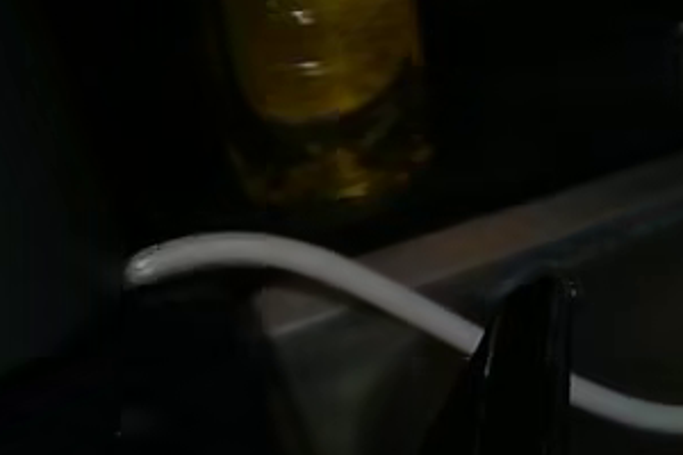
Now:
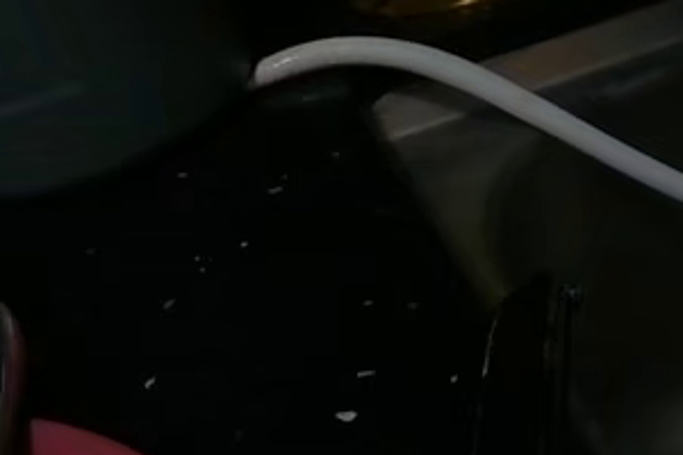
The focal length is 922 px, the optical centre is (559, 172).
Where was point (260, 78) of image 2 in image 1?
[134, 279]
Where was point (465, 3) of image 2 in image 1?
[355, 191]
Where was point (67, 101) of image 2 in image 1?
out of view
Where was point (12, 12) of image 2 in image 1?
out of view
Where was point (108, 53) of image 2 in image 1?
out of view
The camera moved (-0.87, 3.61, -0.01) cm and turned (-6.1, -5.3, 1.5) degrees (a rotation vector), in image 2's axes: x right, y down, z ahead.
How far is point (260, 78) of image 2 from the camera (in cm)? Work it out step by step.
In image 1: (134, 279)
Lens distortion: small
With the camera's turn undone = (134, 279) rotated by (6.1, 5.3, -1.5) degrees = (238, 188)
Shift in y = 188 − 78 = 110 px
Pixels from centre = 188 − 172 = 16 px
Depth = (focal length × move down − pixels from centre × move ahead) ÷ shift = (922 × 3.61 − 16 × (-0.01)) ÷ 110 = (3328.42 − (-0.16)) ÷ 110 = 3328.58 ÷ 110 = 30.3 cm
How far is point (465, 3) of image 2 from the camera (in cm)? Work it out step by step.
In image 1: (355, 191)
Lens distortion: small
With the camera's turn undone = (355, 191) rotated by (6.1, 5.3, -1.5) degrees = (442, 97)
Shift in y = 97 − 3 = 94 px
Pixels from centre = 97 − 172 = -75 px
Depth = (focal length × move down − pixels from centre × move ahead) ÷ shift = (922 × 3.61 − (-75) × (-0.01)) ÷ 94 = (3328.42 − 0.75) ÷ 94 = 3327.67 ÷ 94 = 35.4 cm
